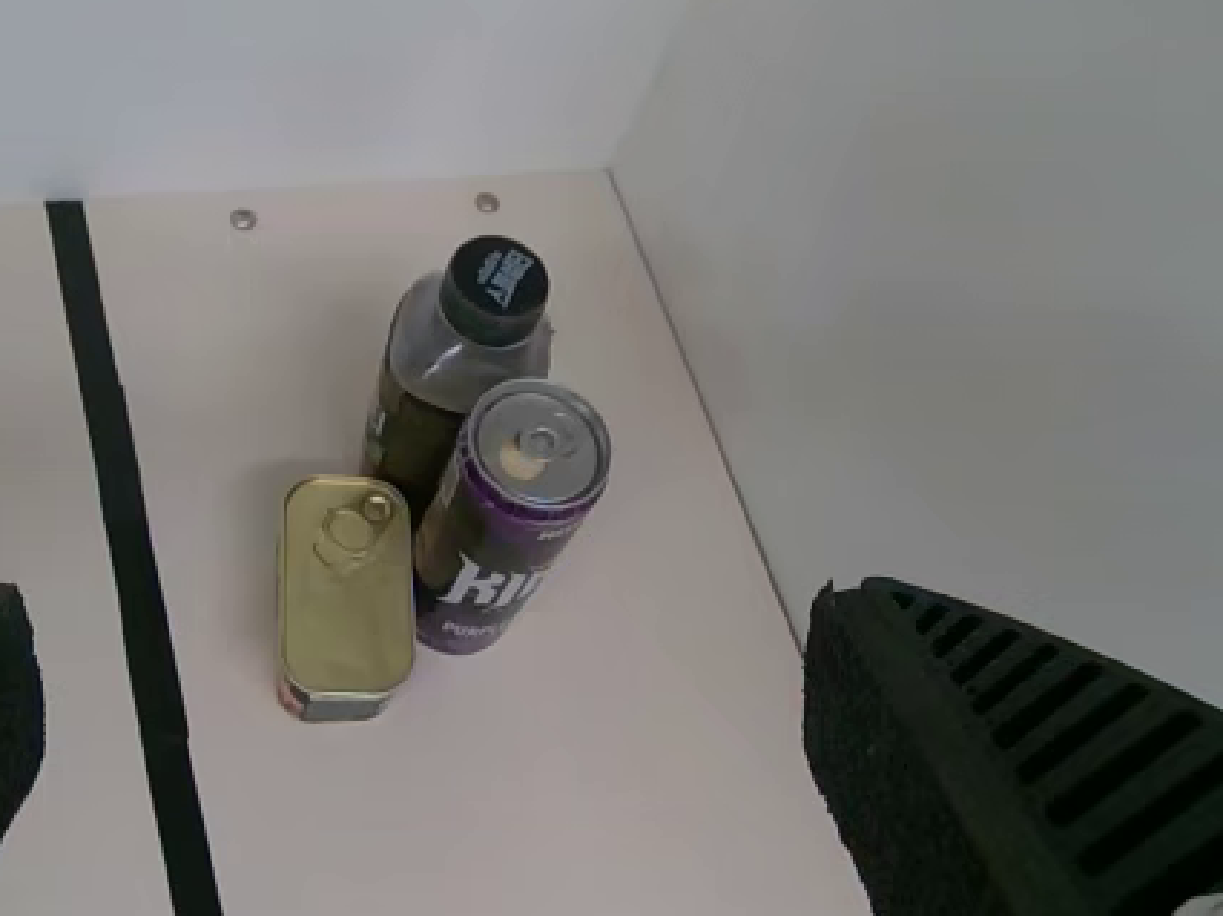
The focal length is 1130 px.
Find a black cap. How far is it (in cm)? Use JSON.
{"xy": [492, 291], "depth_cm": 41.7}
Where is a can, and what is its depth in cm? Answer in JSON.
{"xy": [532, 463], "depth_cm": 40.8}
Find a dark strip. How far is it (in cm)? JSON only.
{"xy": [104, 397], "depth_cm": 54.1}
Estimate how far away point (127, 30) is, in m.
0.502
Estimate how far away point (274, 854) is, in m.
0.471
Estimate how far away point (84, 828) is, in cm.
45.7
